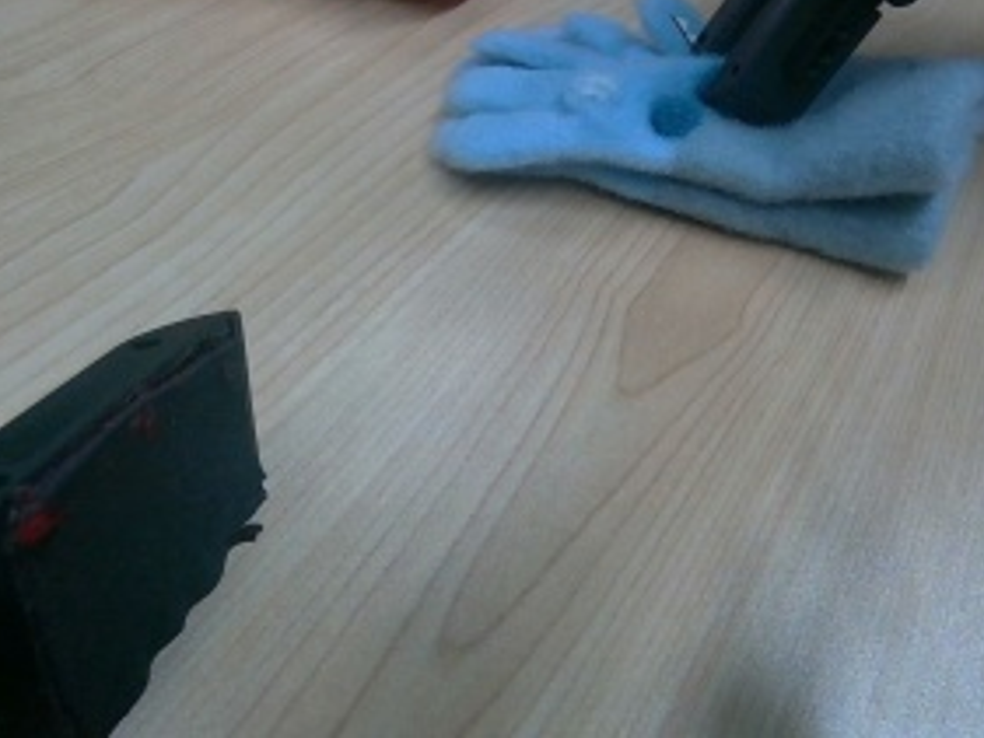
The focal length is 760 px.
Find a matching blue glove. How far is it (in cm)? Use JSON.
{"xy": [576, 106], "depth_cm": 18.9}
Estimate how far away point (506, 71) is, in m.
0.209
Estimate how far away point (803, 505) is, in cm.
13.7
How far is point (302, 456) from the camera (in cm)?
13.6
